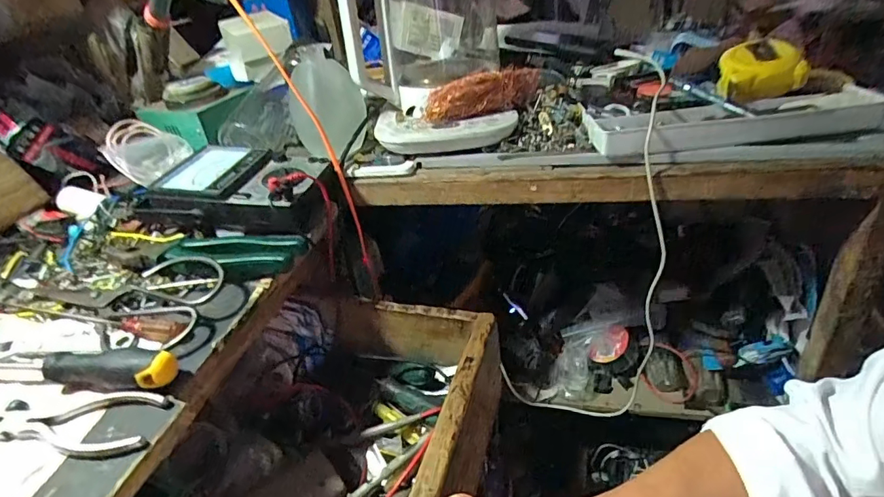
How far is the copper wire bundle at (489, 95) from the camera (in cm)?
58.5
